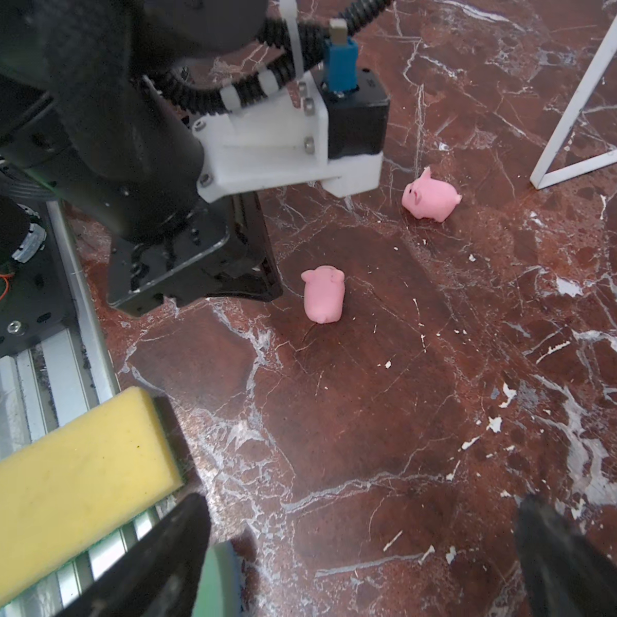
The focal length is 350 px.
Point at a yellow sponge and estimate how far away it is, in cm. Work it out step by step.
Pixel: (36, 508)
Endpoints: (24, 448), (83, 550)
Size in the image = sqrt((83 - 24)**2 + (550 - 448)**2) = 118 px
Actual size ~ 7.2 cm
Depth = focal length * actual size / size in the image = 350 * 7.2 / 118 = 21.4 cm
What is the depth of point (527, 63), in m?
0.397
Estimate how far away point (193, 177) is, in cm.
15.0
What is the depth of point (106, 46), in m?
0.077
